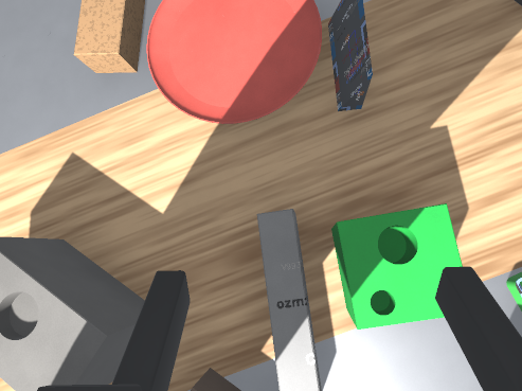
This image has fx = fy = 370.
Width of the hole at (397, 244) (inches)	0.8 inches
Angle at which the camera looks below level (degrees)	78°
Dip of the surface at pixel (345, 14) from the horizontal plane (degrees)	72°
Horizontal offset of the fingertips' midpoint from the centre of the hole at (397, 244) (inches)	1.9 inches
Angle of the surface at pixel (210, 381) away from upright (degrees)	0°
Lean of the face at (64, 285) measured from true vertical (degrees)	0°
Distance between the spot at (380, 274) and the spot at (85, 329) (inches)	6.6 inches
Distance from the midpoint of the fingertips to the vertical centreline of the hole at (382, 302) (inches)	1.6 inches
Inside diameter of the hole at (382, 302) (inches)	0.5 inches
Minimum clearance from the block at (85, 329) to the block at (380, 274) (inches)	5.4 inches
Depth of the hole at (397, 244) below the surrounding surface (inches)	1.0 inches
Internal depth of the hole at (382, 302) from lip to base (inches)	0.6 inches
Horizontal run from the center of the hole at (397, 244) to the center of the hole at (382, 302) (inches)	1.3 inches
